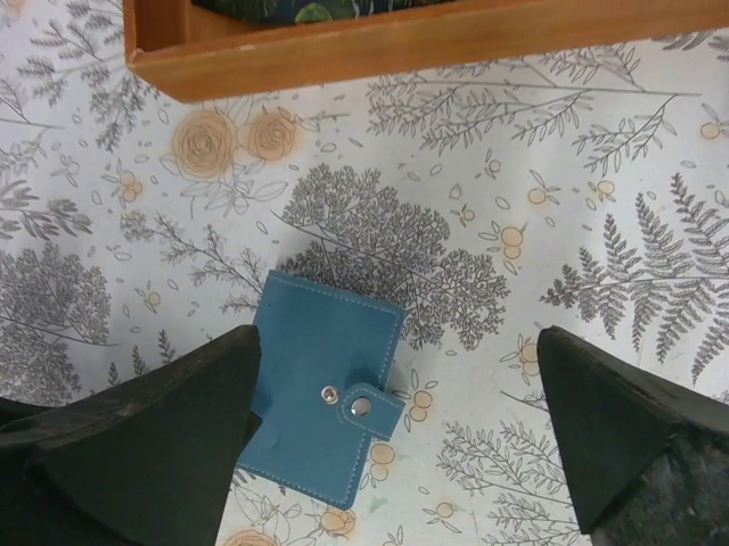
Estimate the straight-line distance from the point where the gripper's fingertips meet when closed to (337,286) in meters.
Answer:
0.120

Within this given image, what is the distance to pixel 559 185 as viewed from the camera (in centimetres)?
24.2

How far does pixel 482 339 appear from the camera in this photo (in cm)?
24.8

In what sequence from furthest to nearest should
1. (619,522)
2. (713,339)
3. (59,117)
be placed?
1. (59,117)
2. (713,339)
3. (619,522)

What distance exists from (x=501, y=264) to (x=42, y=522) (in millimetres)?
217

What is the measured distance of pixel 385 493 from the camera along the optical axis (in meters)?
0.257

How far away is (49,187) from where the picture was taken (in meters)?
0.306

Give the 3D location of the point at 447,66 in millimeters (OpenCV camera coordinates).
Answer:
(43, -108, 255)

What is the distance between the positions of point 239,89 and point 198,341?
0.460 feet

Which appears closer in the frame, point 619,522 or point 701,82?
point 619,522

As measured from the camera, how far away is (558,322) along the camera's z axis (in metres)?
0.240

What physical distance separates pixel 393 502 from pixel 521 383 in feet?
0.300

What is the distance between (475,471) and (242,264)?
16.7cm

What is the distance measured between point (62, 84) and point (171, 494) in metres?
0.297

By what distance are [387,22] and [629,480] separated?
7.65 inches

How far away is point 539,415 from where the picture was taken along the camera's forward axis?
9.50 inches

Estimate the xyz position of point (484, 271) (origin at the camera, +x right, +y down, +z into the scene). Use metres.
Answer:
(0.062, -0.001, 0.249)

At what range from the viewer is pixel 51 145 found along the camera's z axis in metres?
0.307

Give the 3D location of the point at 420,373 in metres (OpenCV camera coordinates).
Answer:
(0.030, 0.053, 0.255)

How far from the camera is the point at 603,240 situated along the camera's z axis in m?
0.236

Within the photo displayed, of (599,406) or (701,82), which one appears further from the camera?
(701,82)

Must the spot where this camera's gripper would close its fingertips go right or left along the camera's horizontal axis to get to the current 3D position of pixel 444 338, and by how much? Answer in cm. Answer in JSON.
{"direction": "right", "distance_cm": 3.1}

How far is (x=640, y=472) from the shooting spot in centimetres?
8.3

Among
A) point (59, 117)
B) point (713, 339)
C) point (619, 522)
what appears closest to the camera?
point (619, 522)

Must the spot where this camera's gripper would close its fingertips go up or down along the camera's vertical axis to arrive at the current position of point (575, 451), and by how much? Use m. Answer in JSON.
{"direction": "down", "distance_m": 0.024}

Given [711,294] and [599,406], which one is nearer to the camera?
[599,406]

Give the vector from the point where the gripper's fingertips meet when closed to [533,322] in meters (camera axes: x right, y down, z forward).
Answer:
(0.075, 0.005, 0.094)
